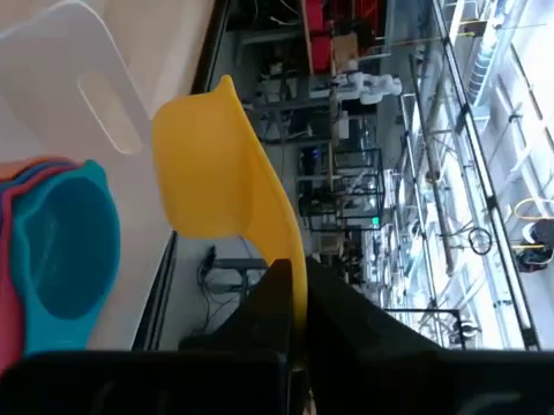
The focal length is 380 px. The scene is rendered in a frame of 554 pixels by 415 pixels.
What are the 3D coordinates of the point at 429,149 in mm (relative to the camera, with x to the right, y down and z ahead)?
(1827, -699, 4610)

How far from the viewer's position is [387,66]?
15.907 feet

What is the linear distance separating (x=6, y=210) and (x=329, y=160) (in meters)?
4.918

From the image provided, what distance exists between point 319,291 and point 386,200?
4886 millimetres

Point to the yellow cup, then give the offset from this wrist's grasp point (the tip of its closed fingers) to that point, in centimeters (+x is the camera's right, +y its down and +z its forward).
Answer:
[211,161], offset (-2.3, -3.3, 0.4)

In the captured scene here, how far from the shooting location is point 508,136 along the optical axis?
4.126m

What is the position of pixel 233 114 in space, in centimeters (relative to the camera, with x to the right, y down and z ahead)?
(-1.3, -2.8, 11.3)

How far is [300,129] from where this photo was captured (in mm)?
4183

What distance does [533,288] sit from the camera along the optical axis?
11.878 ft

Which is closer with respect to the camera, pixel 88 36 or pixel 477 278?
pixel 88 36

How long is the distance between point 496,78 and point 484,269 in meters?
2.085

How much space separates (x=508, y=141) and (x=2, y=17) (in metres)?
4.754

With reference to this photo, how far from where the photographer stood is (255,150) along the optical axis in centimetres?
10.9

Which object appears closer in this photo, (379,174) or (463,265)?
(463,265)

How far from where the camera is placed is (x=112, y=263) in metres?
0.194

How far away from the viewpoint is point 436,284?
431.4cm

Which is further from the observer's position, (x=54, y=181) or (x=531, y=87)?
(x=531, y=87)

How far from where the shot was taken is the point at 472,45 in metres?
4.307
